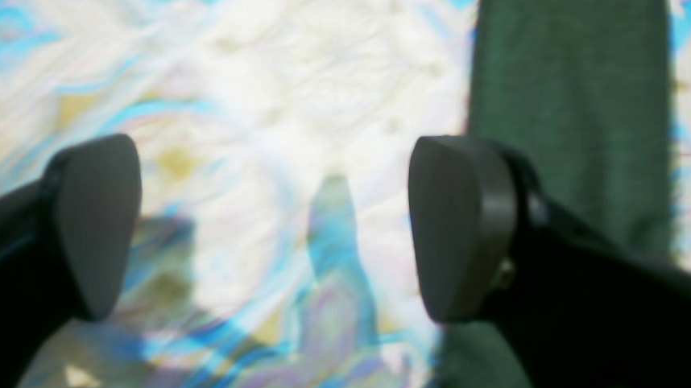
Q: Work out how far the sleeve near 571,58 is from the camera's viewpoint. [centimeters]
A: 23.3
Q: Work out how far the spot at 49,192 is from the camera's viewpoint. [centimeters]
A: 6.5
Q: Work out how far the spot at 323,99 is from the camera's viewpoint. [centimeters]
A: 17.7
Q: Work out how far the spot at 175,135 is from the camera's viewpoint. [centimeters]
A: 15.3
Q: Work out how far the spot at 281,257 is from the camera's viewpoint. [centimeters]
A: 16.5
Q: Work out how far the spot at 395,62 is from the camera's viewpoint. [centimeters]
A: 19.2
